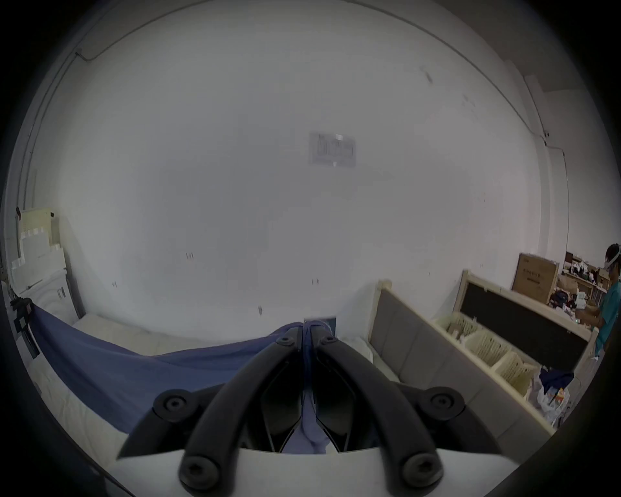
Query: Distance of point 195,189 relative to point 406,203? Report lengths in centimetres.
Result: 104 centimetres
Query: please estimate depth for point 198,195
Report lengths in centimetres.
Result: 70 centimetres
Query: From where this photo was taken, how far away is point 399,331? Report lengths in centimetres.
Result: 64 centimetres
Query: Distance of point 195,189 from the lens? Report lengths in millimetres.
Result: 697 millimetres
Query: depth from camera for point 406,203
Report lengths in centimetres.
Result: 88 centimetres
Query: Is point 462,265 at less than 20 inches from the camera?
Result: no
